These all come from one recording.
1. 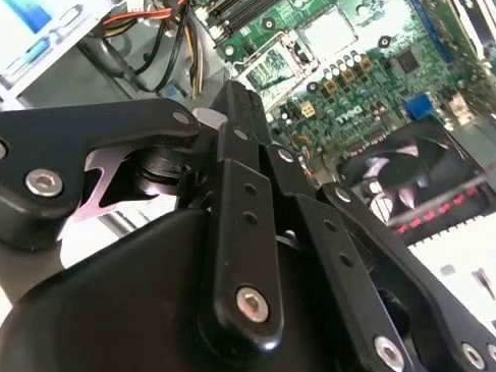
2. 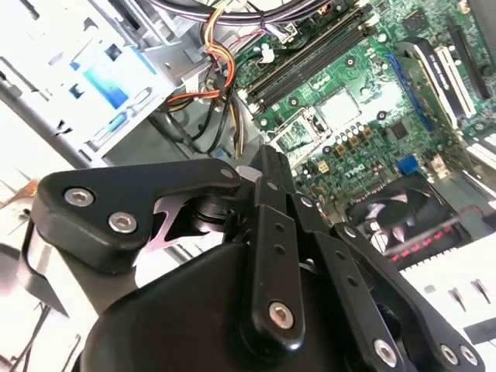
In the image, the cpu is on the right.
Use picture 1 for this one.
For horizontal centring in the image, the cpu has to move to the left.
